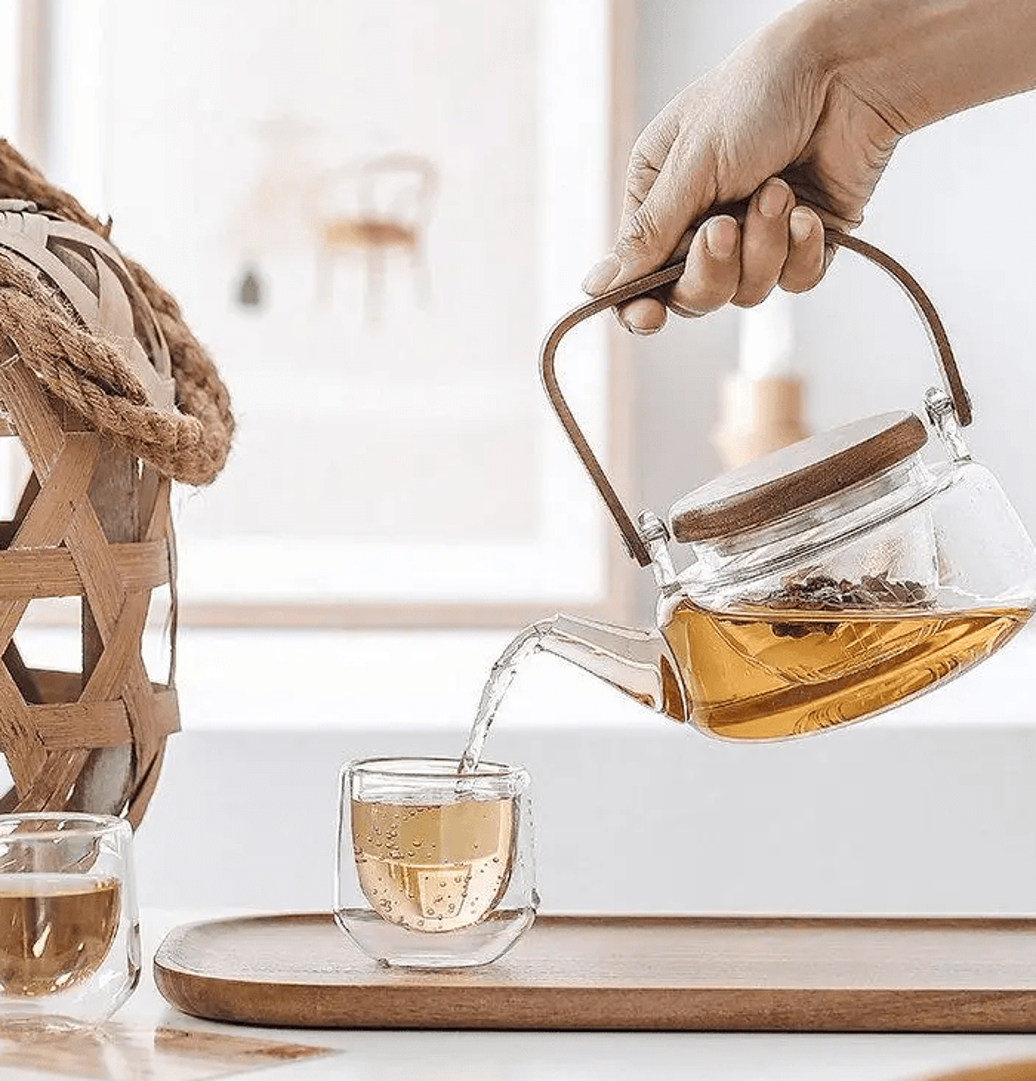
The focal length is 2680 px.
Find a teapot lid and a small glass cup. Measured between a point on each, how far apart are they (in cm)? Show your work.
Teapot lid: at (796, 476), depth ≈ 87.1 cm
Small glass cup: at (434, 861), depth ≈ 89.8 cm
Offset across the image ≈ 17.5 cm
Depth offset = 89.8 - 87.1 = 2.7 cm
Total distance = √(offset across the image² + depth offset²) = √(17.5² + 2.7²) = 17.7 cm
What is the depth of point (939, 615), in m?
0.892
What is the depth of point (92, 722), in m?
0.925
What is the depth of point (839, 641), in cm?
88.6
